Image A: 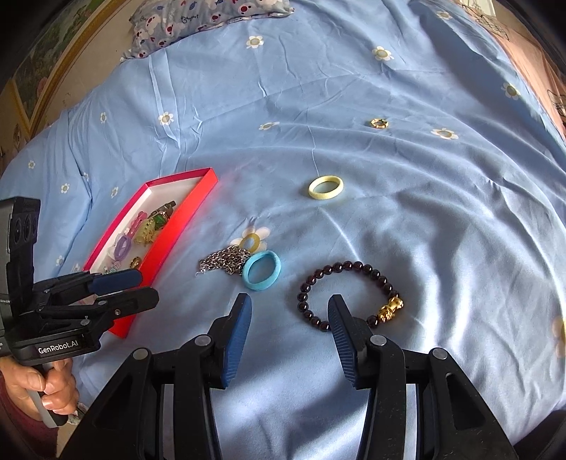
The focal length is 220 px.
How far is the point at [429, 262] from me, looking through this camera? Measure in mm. It's 133 millimeters away.
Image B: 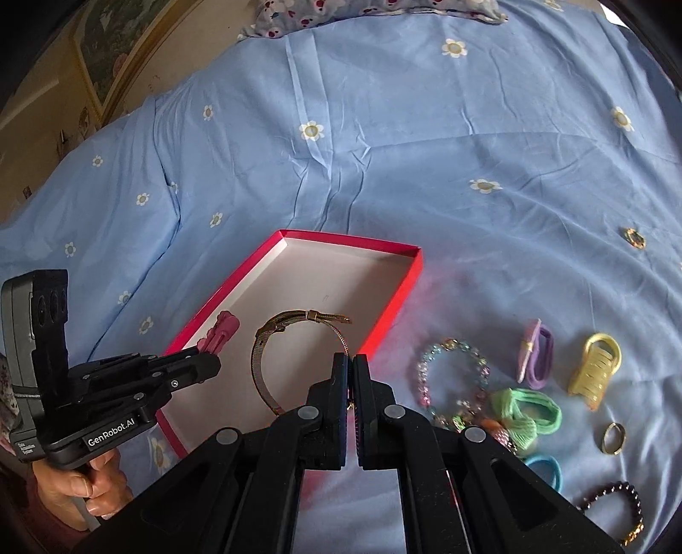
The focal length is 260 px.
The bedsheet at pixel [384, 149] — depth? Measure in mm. That's 404 millimeters.
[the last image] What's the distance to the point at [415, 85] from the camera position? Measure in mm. Looks like 345 millimeters.
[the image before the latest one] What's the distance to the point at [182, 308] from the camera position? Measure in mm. The point at [182, 308] sits about 177 millimeters away.
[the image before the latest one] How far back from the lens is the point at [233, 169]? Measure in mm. 330 millimeters or so.
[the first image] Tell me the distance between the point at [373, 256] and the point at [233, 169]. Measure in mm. About 264 millimeters, straight-line.
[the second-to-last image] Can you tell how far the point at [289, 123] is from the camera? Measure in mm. Roughly 382 millimeters from the viewpoint.
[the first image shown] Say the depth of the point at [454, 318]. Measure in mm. Approximately 102 millimeters.
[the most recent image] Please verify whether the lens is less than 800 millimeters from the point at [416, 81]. yes
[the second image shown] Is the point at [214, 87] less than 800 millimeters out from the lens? yes
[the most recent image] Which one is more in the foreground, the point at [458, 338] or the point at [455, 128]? That would be the point at [458, 338].
